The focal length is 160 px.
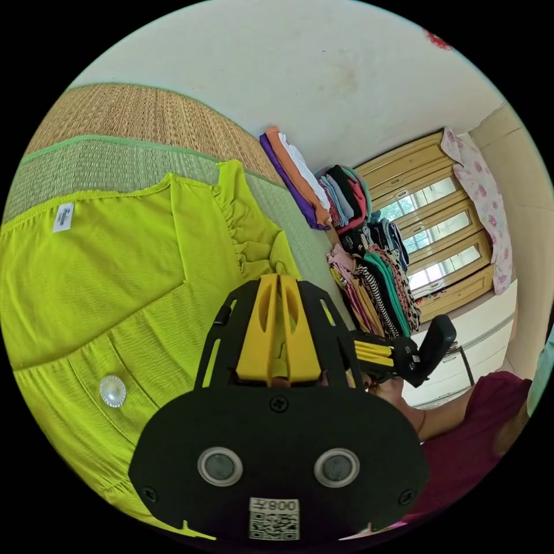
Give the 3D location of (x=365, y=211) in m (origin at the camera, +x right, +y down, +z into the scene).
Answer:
(0.783, -0.636, 1.264)

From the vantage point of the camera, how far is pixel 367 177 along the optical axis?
5.072 feet

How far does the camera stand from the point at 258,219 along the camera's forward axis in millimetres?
310

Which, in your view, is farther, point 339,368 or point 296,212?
point 296,212

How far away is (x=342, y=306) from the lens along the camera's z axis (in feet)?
2.316

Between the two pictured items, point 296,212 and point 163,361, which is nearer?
point 163,361

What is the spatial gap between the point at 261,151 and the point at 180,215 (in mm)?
671

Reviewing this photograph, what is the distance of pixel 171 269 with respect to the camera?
0.535 ft

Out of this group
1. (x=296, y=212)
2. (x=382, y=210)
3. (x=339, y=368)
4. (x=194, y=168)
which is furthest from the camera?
(x=382, y=210)

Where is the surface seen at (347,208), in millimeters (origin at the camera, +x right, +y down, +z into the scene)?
(617, -664, 1294)

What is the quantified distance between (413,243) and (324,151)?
5.101 feet

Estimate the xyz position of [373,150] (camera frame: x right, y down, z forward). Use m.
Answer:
(1.044, -1.452, 1.260)

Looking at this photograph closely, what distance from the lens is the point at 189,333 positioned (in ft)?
0.504

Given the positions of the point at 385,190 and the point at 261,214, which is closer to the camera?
the point at 261,214

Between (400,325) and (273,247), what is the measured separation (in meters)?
0.740

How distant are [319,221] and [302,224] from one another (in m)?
0.125

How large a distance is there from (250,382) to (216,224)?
23.0 cm

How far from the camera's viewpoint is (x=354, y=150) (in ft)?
3.832

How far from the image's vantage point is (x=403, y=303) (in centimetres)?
63.6

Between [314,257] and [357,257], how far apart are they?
35.4 cm

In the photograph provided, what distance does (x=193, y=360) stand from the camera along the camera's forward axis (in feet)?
0.473

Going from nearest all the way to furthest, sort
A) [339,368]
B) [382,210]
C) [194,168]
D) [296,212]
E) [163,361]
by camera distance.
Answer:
[339,368] → [163,361] → [194,168] → [296,212] → [382,210]

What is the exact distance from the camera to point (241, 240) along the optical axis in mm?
261
